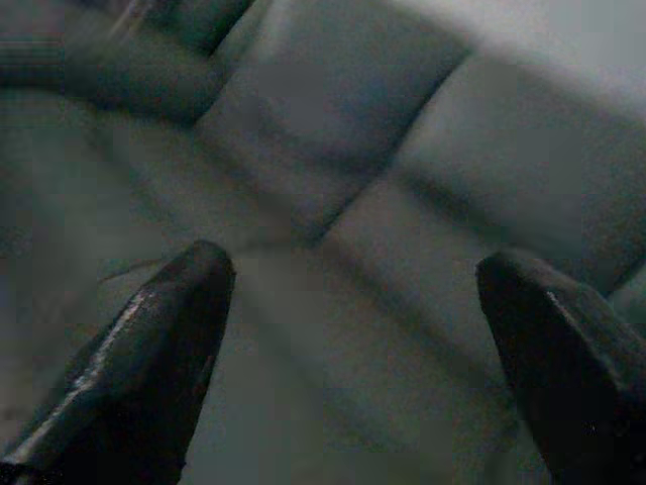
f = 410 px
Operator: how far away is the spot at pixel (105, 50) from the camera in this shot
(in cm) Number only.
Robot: 84.1
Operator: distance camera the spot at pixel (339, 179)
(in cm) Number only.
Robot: 86.6
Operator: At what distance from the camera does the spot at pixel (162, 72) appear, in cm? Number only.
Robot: 91.1
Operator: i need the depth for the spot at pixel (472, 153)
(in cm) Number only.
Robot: 77.8
